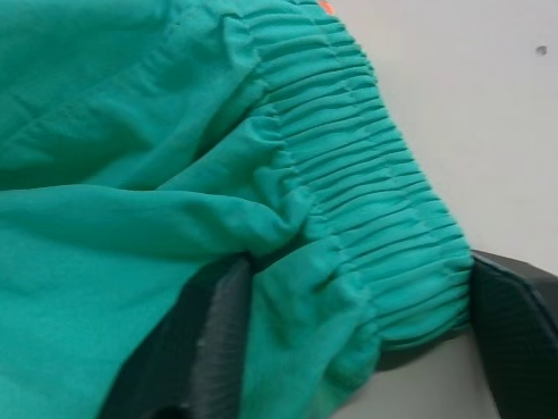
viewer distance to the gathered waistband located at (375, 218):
88 mm
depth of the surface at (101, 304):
99 mm
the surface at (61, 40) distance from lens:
95 mm
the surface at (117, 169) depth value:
104 mm
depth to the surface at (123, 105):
100 mm
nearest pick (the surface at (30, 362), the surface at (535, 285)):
the surface at (535, 285)
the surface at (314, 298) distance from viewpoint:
85 mm
